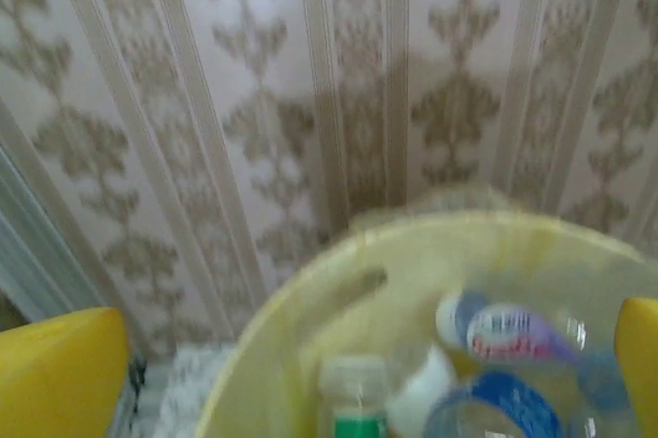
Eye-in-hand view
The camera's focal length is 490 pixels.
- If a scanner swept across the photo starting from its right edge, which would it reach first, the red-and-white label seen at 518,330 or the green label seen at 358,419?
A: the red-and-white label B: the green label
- A
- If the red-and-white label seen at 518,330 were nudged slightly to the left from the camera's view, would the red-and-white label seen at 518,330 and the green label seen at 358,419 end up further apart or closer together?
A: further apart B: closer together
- B
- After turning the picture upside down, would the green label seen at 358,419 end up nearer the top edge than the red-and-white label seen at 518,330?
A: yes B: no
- A
